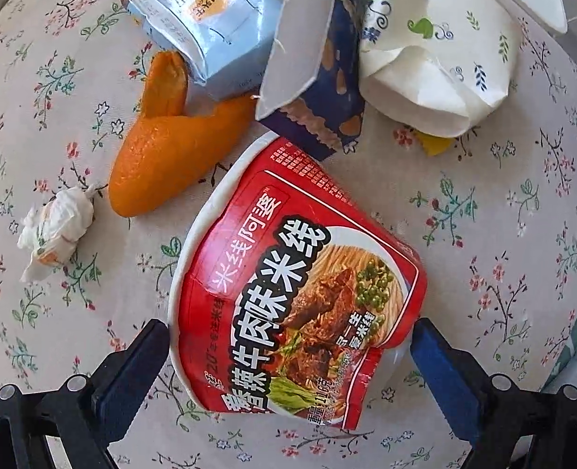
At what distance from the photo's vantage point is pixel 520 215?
0.13 m

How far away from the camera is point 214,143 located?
0.368ft

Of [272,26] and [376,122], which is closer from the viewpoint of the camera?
[272,26]

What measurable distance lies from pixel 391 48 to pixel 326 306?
0.09m

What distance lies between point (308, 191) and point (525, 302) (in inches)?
6.25

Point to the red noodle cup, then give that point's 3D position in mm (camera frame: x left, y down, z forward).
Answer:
[291,282], at (-1, 13, 82)

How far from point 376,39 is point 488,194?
10.2 cm

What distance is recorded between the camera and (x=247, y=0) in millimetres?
84

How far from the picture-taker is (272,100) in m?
0.08

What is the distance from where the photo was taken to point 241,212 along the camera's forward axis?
0.09 metres

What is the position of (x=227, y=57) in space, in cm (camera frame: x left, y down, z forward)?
(2.2, -6.4, 9.0)

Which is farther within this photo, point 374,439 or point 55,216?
point 374,439

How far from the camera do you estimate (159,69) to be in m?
0.10

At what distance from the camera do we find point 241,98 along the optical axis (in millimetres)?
112

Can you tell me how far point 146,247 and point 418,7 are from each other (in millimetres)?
160

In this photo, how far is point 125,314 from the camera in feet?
0.43

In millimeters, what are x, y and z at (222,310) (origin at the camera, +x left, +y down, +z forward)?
(20, 23, 84)

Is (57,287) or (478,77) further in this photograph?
(57,287)
